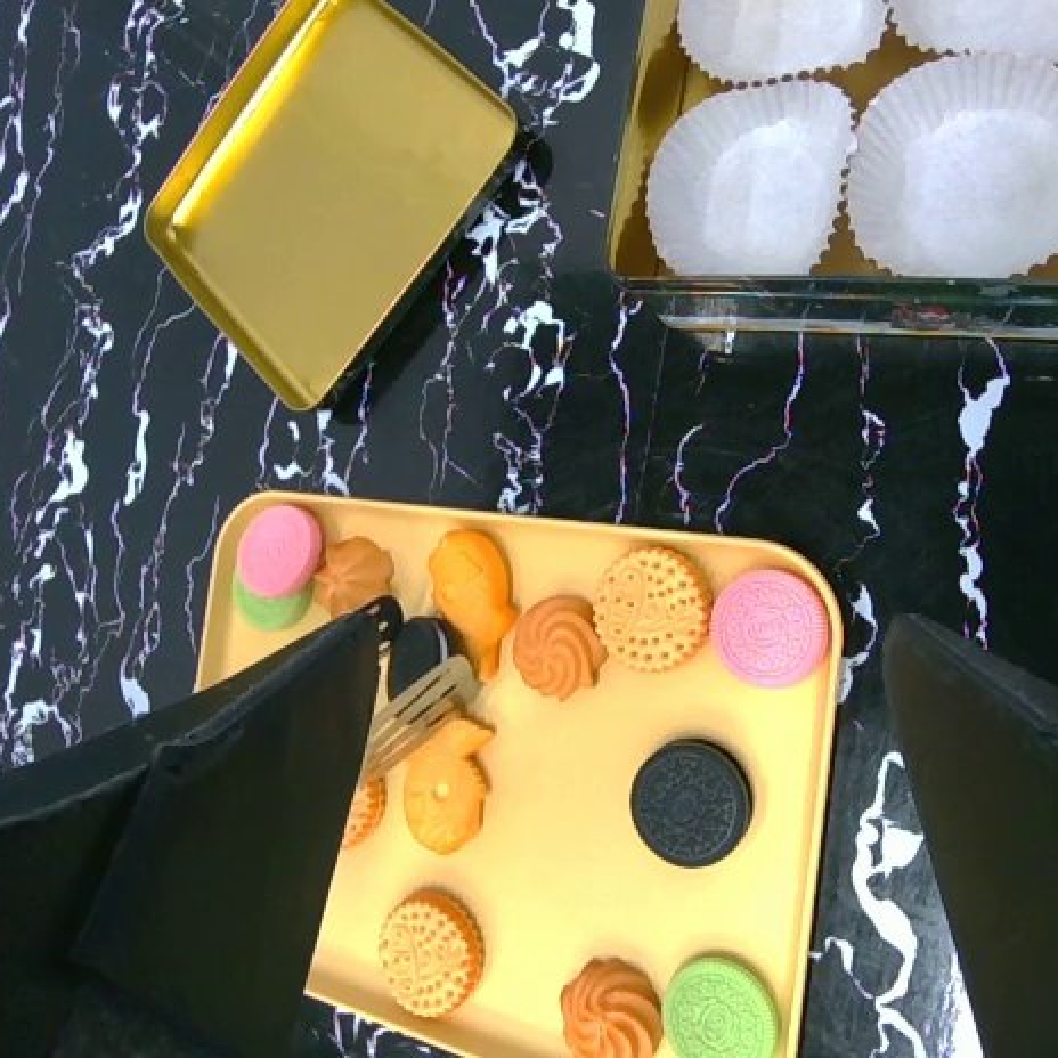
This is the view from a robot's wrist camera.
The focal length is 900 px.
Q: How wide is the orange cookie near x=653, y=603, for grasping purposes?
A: 4.7 centimeters
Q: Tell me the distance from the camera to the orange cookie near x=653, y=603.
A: 34.6 centimeters
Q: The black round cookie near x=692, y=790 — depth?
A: 33.2 centimeters
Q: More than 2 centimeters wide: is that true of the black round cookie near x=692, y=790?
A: Yes
